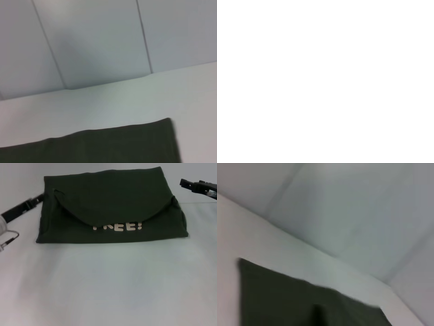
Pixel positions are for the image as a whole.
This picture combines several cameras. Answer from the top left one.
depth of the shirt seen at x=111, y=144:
19 inches
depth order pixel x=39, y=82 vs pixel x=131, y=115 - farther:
pixel x=39, y=82
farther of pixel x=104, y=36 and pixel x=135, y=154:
pixel x=104, y=36
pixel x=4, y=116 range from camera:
33 inches
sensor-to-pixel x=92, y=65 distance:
33 inches
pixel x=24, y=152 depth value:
22 inches
